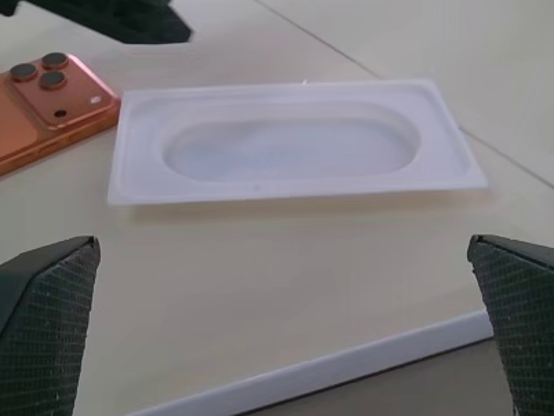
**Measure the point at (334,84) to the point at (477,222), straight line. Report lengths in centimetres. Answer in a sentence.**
The straight-line distance between the point at (334,84) and the point at (477,222) is 11.9cm.

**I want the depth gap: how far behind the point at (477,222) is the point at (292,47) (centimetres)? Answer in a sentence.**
Along the viewing axis, the point at (292,47) lies beyond the point at (477,222) by 10.1cm.

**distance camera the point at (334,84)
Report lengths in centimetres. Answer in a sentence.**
Measured from the camera, the point at (334,84) is 32.0cm away.

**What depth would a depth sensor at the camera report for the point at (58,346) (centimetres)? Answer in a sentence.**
From the look of it, the point at (58,346) is 7.7cm from the camera.

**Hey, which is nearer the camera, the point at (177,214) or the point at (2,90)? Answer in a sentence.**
Of the point at (177,214) and the point at (2,90), nearest the camera position is the point at (177,214).

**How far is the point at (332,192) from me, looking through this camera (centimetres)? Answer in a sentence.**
The point at (332,192) has a depth from the camera of 26.0cm.

